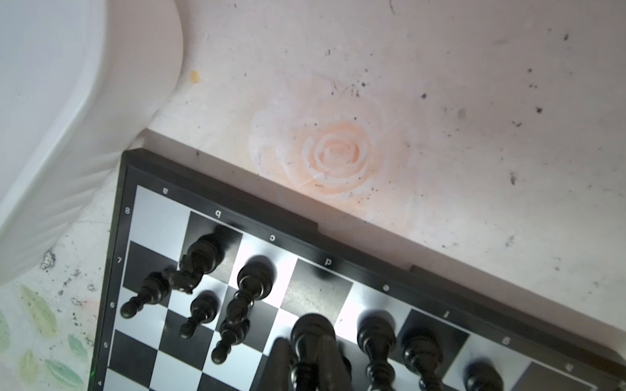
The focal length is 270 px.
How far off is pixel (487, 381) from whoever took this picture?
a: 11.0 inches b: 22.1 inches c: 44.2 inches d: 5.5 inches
d

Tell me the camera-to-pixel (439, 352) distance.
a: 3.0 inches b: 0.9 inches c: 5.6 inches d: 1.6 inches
c

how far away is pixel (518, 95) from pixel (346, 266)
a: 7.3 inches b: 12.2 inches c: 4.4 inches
c

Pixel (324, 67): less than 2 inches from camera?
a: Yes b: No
b

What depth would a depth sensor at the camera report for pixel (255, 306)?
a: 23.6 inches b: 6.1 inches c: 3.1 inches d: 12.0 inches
b

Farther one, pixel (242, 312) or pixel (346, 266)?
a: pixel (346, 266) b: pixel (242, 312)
a

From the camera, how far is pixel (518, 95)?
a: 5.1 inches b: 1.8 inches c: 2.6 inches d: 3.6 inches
a

